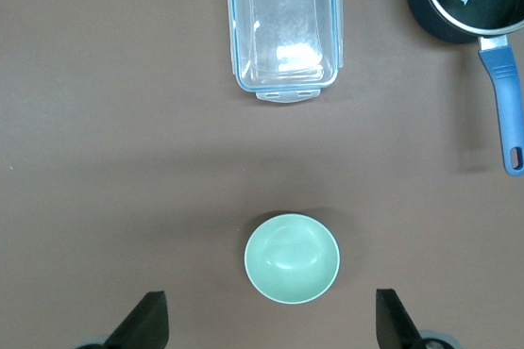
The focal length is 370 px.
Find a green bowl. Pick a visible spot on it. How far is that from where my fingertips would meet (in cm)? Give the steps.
Where the fingertips would meet: at (271, 297), depth ≈ 16.4 cm
Green bowl: at (292, 253), depth ≈ 56.6 cm
Ahead = object depth − fingertip depth = 56.6 − 16.4 = 40.2 cm
Right of the fingertips ≈ 0.5 cm
Down from the fingertips ≈ 7.7 cm
Distance = √(ahead² + right² + down²) = √(40.2² + 0.5² + 7.7²) = 40.9 cm
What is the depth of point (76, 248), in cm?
57.3
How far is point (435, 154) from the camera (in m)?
0.542
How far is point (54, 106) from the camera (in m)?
0.542
